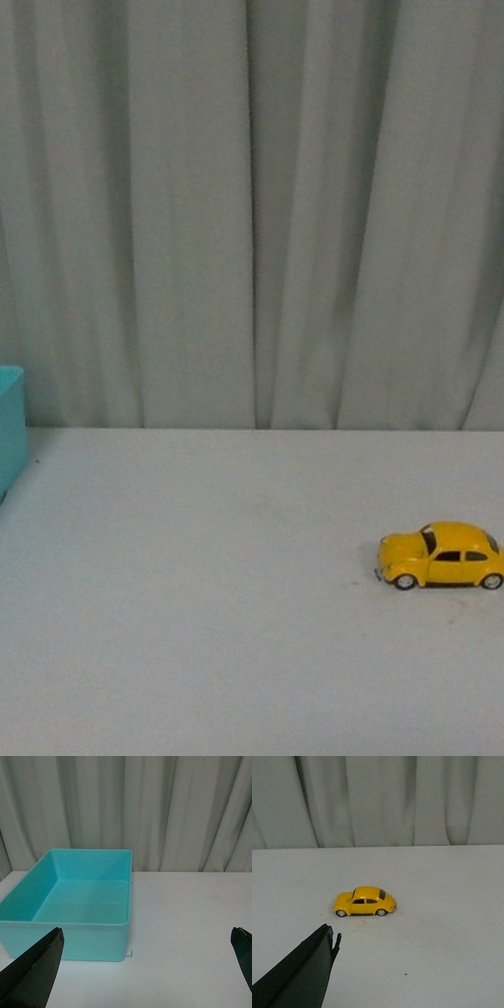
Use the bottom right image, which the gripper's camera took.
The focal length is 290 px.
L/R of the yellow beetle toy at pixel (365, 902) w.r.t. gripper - Left.
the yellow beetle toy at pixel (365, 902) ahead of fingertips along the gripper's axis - 11.5 inches.
